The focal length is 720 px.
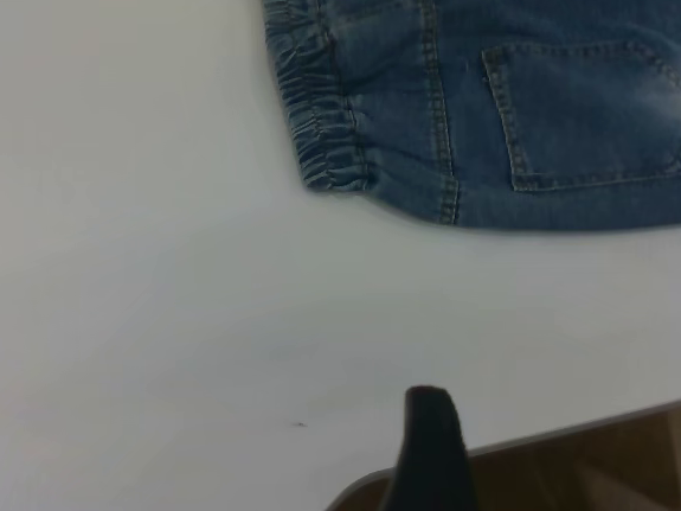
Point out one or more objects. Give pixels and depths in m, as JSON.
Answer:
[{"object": "waistband", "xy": [321, 110], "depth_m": 0.485}]

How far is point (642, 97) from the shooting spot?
49.7 cm

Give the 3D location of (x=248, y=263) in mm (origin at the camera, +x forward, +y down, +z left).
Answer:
(458, 5, 59)

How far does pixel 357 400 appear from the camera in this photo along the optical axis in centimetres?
40.8

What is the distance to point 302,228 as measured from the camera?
47.2 centimetres

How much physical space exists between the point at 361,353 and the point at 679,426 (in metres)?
0.178

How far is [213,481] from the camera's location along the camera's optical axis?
0.383 metres

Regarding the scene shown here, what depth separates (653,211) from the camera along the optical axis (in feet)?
1.545

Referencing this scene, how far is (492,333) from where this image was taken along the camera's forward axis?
1.416 feet

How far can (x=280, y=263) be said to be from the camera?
45.8cm

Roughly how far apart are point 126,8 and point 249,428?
348 millimetres

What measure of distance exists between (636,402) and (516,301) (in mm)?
86

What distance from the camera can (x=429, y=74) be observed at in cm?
50.0

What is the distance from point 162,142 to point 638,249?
32.3 cm

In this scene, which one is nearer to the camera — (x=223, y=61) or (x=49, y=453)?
(x=49, y=453)

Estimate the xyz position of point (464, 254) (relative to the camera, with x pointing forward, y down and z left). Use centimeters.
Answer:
(46.1, -0.1, -7.9)
